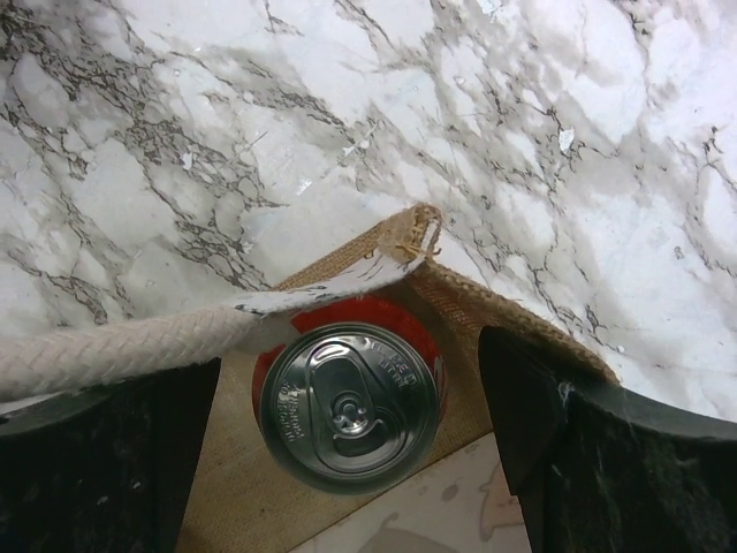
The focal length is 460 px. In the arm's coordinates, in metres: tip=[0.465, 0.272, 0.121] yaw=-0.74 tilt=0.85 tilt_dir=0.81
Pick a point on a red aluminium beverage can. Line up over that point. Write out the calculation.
Red aluminium beverage can: pixel (348, 406)
Spot straight below the gripper: (349, 334)
Error right in the picture ≈ -0.001 m
Error up in the picture ≈ -0.018 m
Picture right, in the arm's axes = (cos(yaw), sin(yaw)) = (cos(-0.74), sin(-0.74)) = (0.738, -0.674)
Picture up, in the arm's axes = (-sin(yaw), cos(yaw)) = (0.674, 0.738)
Move = error right × picture right + error up × picture up = -0.001 × (0.738, -0.674) + (-0.018) × (0.674, 0.738) = (-0.013, -0.013) m
Target = tip + move = (0.465, 0.272) + (-0.013, -0.013) = (0.452, 0.259) m
Distance to move = √((-0.013)² + (-0.013)²) = 0.018 m
Lined up to begin with (within 0.02 m)? 0.018 < 0.02, so yes
